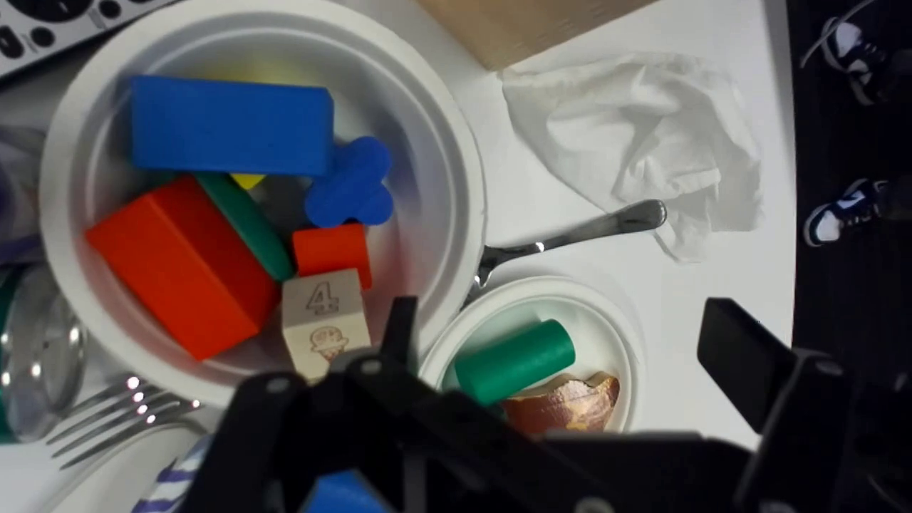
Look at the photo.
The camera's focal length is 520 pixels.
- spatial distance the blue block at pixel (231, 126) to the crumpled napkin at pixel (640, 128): 213 mm
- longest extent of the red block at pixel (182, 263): 59 mm
